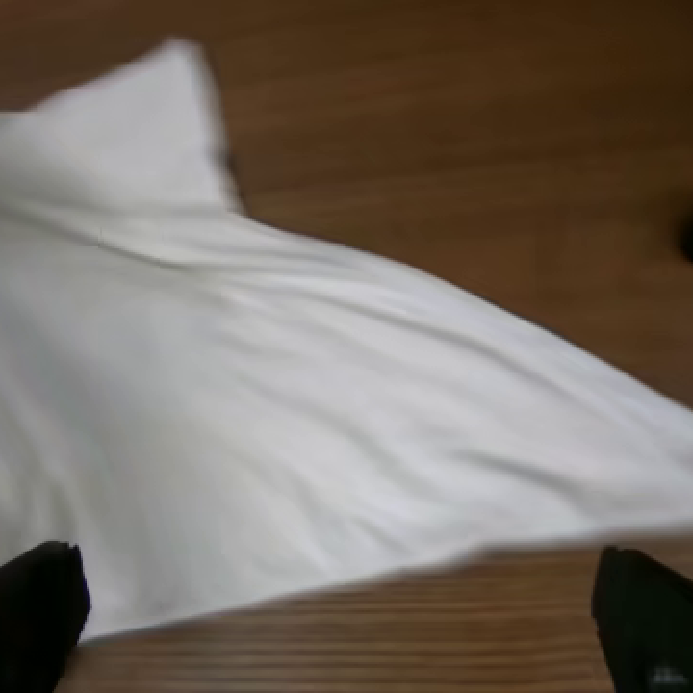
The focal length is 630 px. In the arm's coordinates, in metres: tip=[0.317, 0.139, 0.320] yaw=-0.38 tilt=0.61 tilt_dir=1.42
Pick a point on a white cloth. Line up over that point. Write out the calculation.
White cloth: at (133, 376)
Going straight down, the gripper lands at: (421, 478)
Error right in the image ≈ -0.212 m
Error up in the image ≈ 0.073 m
Image right, in the arm's axes = (cos(yaw), sin(yaw)) = (cos(-0.38), sin(-0.38)) = (0.929, -0.371)
Image up, in the arm's axes = (-sin(yaw), cos(yaw)) = (0.371, 0.929)
Move = error right × image right + error up × image up = -0.212 × (0.929, -0.371) + 0.073 × (0.371, 0.929) = (-0.170, 0.146) m
Goal = tip + move = (0.317, 0.139) + (-0.170, 0.146) = (0.147, 0.285) m
Distance to move = √((-0.170)² + 0.146²) = 0.224 m
Lined up before the move (within 0.02 m)? 0.224 ≥ 0.02, so no
